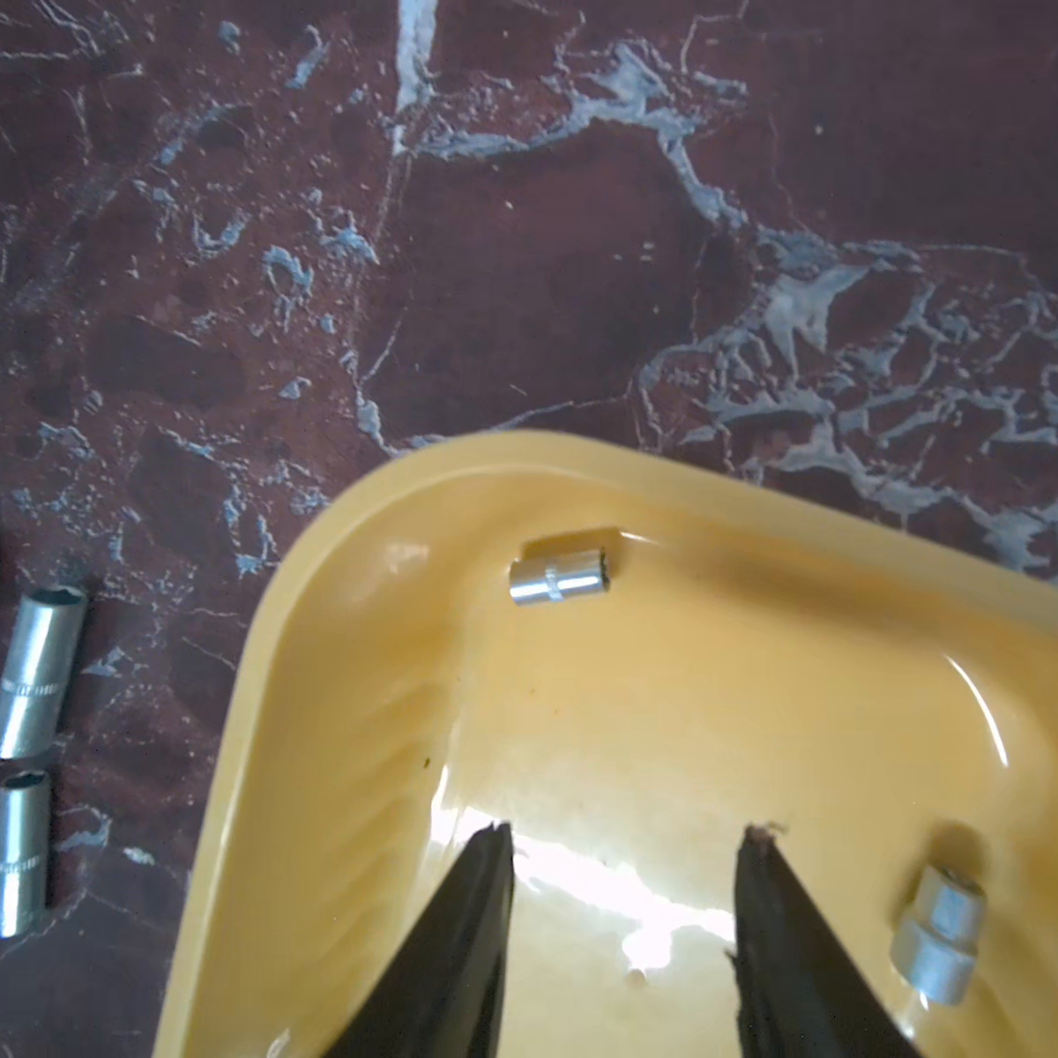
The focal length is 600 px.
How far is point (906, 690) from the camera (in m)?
0.140
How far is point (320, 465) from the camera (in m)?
0.167
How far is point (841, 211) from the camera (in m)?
0.140
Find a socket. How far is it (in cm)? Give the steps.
Pixel: (938, 935)
Edges: (921, 997), (956, 878)
Size in the image = √((956 − 921)² + (997 − 878)²) = 124 px
Real size ≈ 2.6 cm
Depth = focal length × real size / size in the image = 600 × 2.6 / 124 = 12.6 cm
